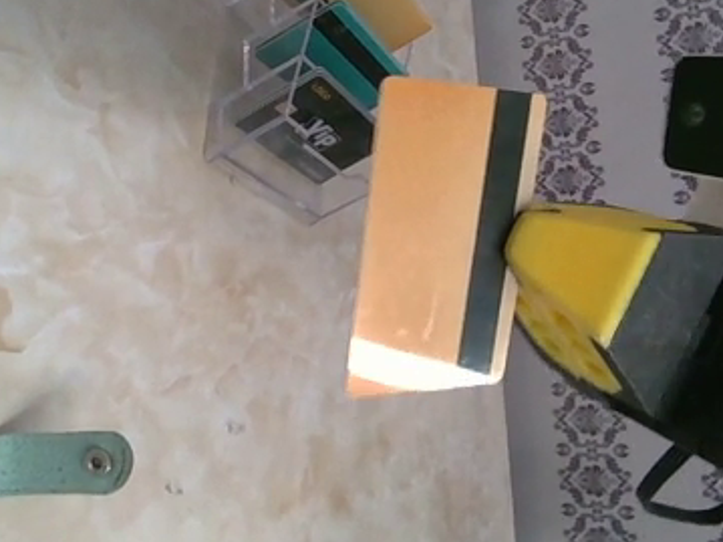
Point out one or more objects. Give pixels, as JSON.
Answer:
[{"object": "clear plastic box", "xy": [315, 93]}]

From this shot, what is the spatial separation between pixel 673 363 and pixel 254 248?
246 mm

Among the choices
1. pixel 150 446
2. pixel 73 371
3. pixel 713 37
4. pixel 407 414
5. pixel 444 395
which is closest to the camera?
pixel 73 371

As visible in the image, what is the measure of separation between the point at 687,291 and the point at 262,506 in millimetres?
264

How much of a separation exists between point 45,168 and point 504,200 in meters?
0.185

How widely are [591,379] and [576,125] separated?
0.586 meters

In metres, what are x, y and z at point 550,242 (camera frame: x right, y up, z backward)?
(0.053, 0.008, -0.223)

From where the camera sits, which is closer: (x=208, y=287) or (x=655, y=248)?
(x=655, y=248)

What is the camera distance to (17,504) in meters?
0.285

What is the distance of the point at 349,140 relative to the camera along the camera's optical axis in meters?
0.443

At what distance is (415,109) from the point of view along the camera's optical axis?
0.671 feet

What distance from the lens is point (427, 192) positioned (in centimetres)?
21.3

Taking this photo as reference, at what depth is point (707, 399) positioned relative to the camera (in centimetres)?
24.6

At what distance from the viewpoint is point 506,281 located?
23.0 cm

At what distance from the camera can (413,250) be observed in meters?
0.216

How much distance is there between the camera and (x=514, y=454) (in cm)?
82.1

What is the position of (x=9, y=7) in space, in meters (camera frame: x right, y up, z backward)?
(-0.135, 0.101, -0.294)
